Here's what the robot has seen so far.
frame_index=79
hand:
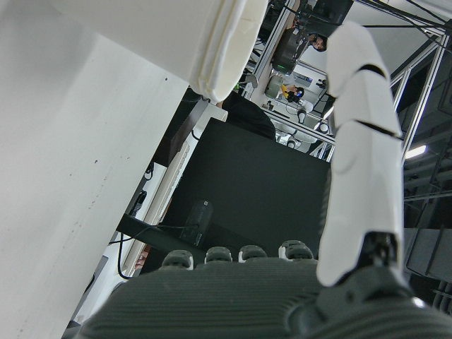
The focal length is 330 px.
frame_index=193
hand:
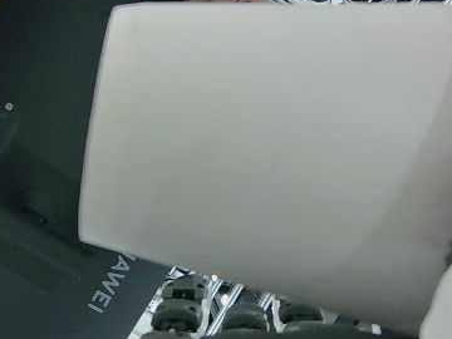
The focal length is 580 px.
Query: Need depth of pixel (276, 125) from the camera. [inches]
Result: The camera is 4.4 inches from pixel (276, 125).
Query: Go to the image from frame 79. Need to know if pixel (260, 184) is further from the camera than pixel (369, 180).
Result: yes
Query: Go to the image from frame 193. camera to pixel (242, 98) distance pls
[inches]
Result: Approximately 4.6 inches.
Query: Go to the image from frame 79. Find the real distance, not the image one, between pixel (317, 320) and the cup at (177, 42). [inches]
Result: 5.7 inches or so.
